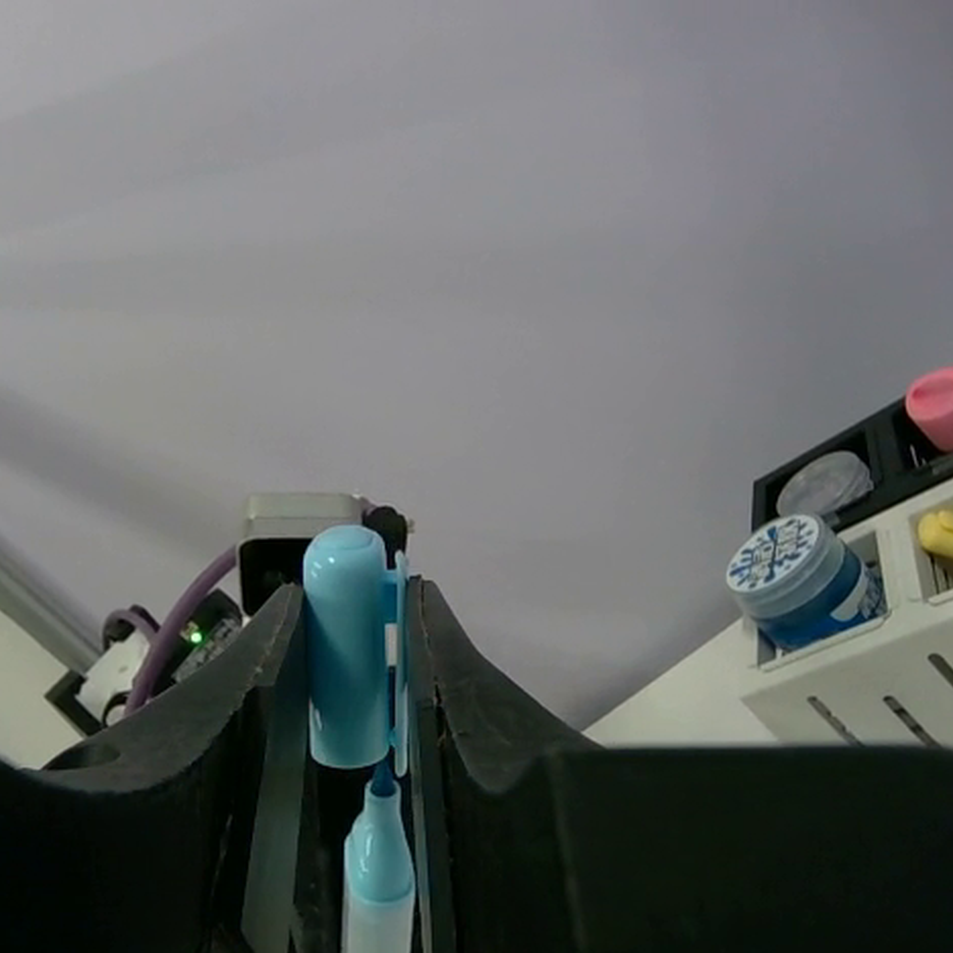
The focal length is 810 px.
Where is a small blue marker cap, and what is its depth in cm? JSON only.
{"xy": [347, 558], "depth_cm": 12.9}
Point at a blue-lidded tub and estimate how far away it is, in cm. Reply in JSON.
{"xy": [795, 579], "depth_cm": 41.4}
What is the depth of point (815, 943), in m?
0.029
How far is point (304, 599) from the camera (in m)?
0.132
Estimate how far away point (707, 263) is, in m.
0.643
